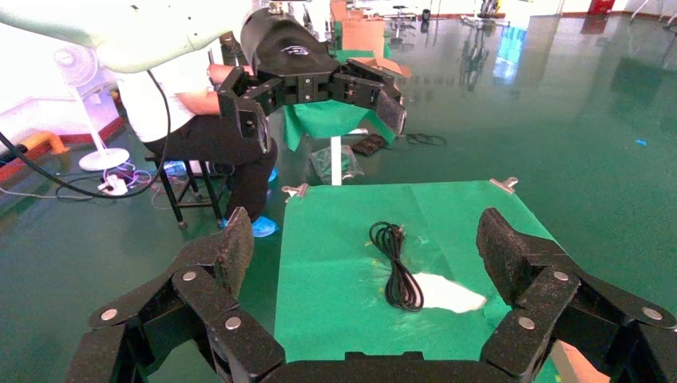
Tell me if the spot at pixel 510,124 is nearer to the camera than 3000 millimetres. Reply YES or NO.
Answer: YES
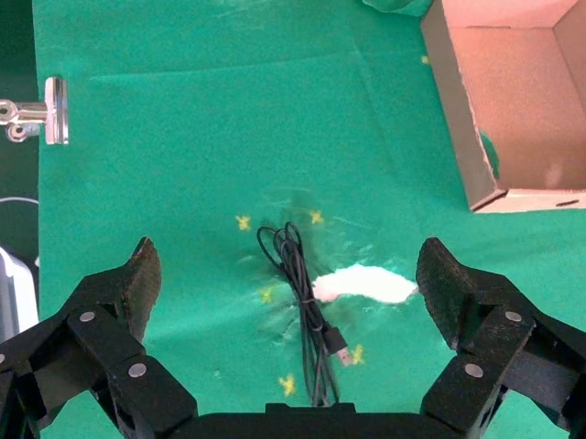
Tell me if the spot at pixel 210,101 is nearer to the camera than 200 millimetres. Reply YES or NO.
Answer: NO
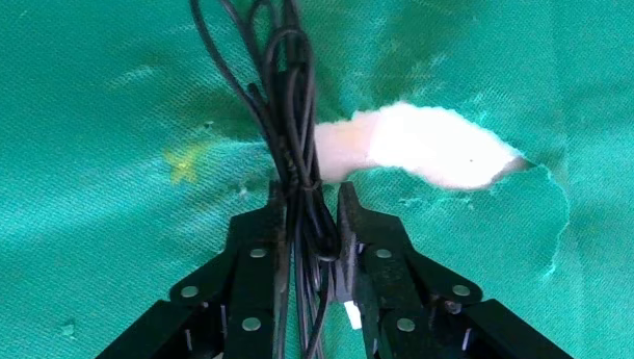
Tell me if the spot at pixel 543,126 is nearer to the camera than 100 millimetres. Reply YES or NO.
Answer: NO
